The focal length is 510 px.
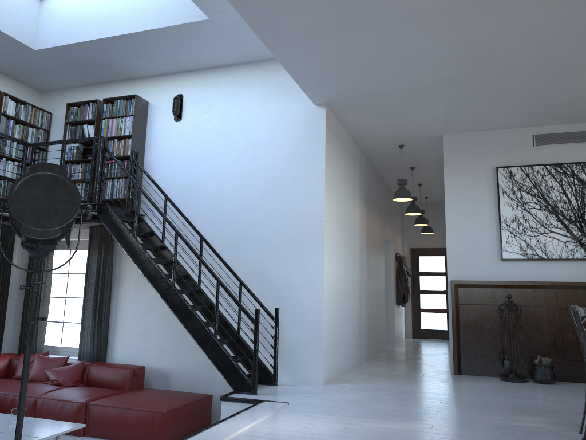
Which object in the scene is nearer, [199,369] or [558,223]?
[199,369]

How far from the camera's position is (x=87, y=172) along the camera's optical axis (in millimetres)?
6160

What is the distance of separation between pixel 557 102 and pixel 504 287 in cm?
241

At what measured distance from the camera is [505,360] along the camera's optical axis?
6.21 metres

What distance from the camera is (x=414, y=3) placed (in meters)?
4.08

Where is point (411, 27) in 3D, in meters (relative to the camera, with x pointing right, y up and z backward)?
(1.04, 1.51, -4.44)

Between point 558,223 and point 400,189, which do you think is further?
point 400,189

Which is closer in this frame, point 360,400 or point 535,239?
point 360,400

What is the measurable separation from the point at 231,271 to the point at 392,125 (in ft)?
9.80

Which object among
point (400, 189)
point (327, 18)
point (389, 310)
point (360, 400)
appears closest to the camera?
point (327, 18)

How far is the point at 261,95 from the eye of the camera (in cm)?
660

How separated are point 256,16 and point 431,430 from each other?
3.60m

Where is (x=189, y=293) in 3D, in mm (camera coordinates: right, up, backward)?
(-1204, -1087, -5910)

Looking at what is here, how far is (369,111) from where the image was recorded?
6491 millimetres

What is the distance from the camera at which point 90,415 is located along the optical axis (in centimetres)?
531

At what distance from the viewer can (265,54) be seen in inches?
257

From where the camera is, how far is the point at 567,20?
14.0ft

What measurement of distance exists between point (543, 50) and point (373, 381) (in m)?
3.99

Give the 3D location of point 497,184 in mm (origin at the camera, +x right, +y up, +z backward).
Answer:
(2801, 212, -6963)

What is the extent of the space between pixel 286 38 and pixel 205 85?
2515 millimetres

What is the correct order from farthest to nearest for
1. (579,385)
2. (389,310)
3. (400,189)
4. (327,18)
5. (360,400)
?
(389,310), (400,189), (579,385), (360,400), (327,18)

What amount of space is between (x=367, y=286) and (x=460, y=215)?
6.58 ft

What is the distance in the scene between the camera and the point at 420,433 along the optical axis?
373cm
